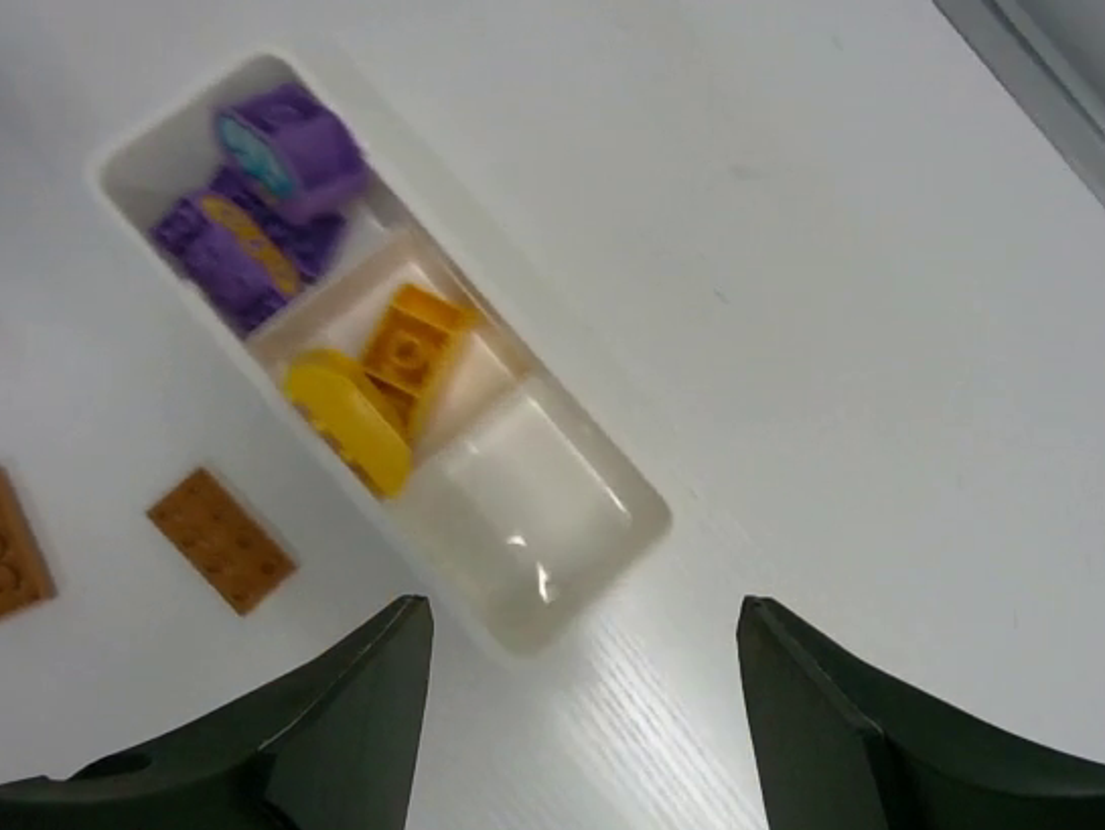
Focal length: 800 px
### Which way should the camera pan to push the brown lego at pixel column 199, row 516 out of the frame as quickly as possible: left or right?
right

### Which side should I shove the yellow curved lego at pixel column 329, row 386 from, right or left, so it slides out of the frame across the more distant side edge?
left

